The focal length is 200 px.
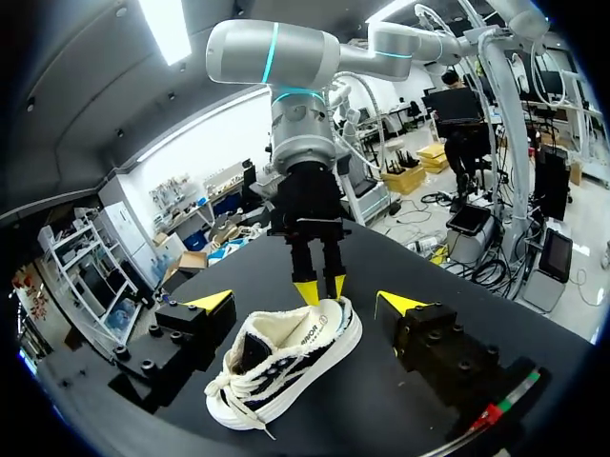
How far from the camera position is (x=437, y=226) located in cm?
142.7

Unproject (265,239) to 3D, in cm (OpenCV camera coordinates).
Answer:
(-14.3, 5.4, 68.4)

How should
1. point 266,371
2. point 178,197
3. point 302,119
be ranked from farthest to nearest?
point 178,197, point 302,119, point 266,371

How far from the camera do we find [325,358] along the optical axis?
0.692 feet

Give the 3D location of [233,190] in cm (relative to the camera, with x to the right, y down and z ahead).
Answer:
(-157.3, -71.2, 412.1)

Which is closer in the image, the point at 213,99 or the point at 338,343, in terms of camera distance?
the point at 338,343

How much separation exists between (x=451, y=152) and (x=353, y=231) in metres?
1.491

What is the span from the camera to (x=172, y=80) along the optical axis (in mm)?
2773

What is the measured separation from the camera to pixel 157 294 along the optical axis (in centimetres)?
150.5

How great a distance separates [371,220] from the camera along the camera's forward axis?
6.170 ft

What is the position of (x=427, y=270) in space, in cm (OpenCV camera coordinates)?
(19.6, 7.7, 28.0)

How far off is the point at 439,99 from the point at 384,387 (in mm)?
1642

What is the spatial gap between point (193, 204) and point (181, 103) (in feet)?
8.011

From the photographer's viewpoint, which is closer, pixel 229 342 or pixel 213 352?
pixel 213 352

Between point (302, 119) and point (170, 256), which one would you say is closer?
point (302, 119)

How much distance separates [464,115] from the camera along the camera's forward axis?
91.5 cm

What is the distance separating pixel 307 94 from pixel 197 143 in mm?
4799

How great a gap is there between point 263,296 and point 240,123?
188.93 inches

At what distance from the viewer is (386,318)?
0.282 feet

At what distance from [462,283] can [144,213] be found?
530.6cm

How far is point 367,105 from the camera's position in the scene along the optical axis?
15.379 ft

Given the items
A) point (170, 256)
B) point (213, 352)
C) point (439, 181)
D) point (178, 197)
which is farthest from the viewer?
point (178, 197)

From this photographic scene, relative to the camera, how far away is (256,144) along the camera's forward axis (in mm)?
4451
